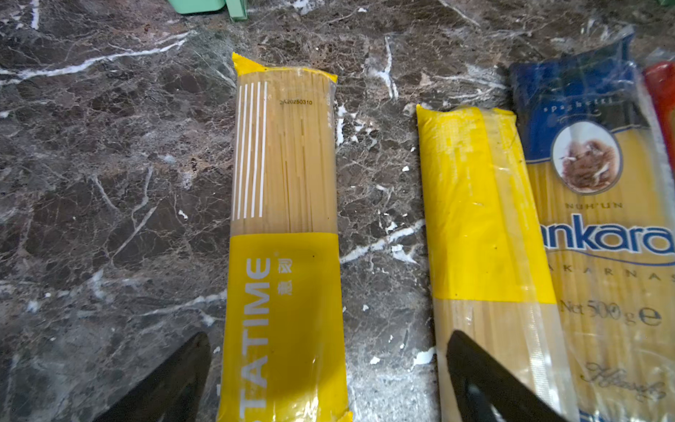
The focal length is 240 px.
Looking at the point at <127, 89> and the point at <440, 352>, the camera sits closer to the point at <440, 352>.
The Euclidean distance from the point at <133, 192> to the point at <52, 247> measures 67 mm.
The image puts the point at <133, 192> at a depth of 194 mm.
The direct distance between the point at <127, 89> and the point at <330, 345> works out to 271 mm.
